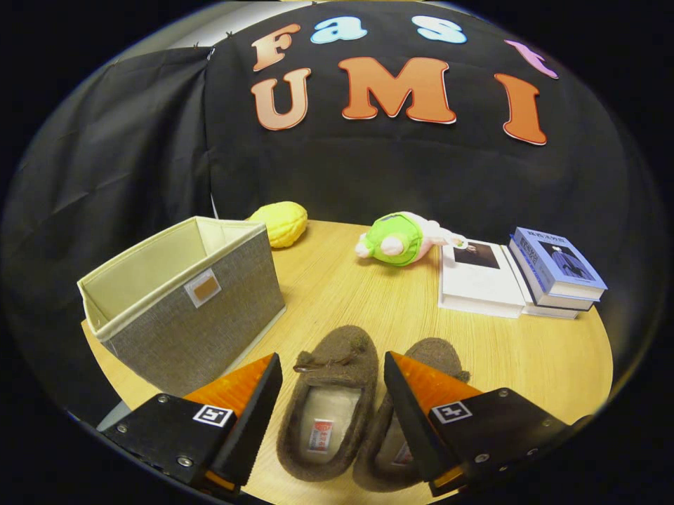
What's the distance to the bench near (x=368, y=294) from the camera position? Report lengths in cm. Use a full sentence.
The bench near (x=368, y=294) has a depth from the camera of 40.5 cm.

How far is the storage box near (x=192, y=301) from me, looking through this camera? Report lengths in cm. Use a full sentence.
From the lens, the storage box near (x=192, y=301) is about 19.5 cm away.

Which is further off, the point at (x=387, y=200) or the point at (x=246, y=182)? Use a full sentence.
Depth comparison of the point at (x=387, y=200) and the point at (x=246, y=182): the farther is the point at (x=246, y=182).

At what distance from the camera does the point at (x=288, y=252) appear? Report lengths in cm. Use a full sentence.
The depth at the point at (x=288, y=252) is 56.5 cm.

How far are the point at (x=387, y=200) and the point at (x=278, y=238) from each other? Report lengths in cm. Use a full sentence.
The distance separating the point at (x=387, y=200) and the point at (x=278, y=238) is roughly 38.0 cm.

